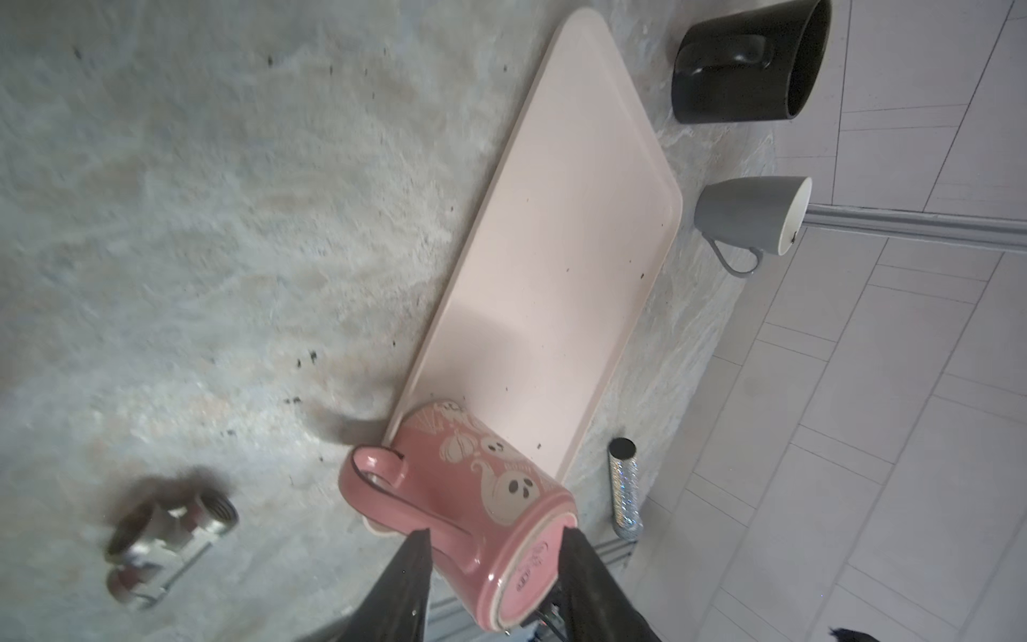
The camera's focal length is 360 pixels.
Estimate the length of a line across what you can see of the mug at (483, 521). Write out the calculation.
Real span ≈ 13.8 cm
Edge pixels: (393, 437), (552, 585)
Span in the image = √((552 - 393)² + (585 - 437)²) = 217 px
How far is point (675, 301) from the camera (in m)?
0.53
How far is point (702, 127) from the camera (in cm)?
41.7
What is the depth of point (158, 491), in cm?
17.6
